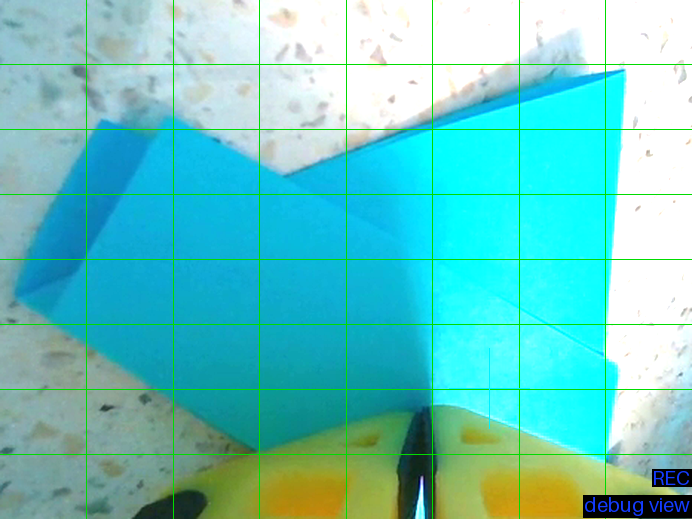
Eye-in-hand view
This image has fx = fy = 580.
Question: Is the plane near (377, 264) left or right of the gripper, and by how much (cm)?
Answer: Left: 0.5 centimeters

